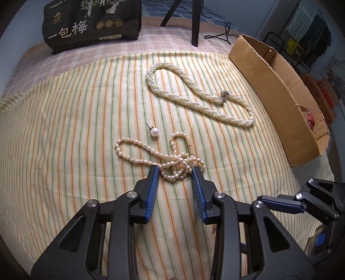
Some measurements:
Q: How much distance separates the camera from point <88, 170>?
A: 10.7 cm.
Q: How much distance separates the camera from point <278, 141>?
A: 16.3 cm.
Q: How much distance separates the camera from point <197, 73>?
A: 18.5 cm.
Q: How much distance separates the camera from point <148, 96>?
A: 15.4 cm.
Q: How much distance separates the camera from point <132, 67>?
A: 17.0 cm.
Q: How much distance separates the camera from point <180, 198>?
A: 11.3 cm.
